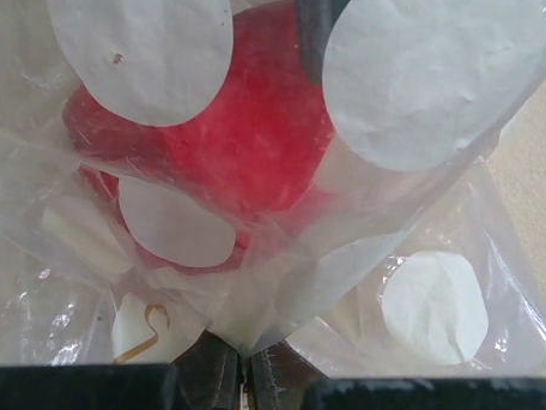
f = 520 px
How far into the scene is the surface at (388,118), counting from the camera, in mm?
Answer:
72
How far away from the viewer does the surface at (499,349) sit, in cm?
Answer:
23.2
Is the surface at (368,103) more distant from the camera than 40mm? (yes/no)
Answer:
yes
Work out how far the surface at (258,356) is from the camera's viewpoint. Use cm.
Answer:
10.1
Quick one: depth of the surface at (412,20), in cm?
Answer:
6.6
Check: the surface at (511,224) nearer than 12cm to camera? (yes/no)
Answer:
no
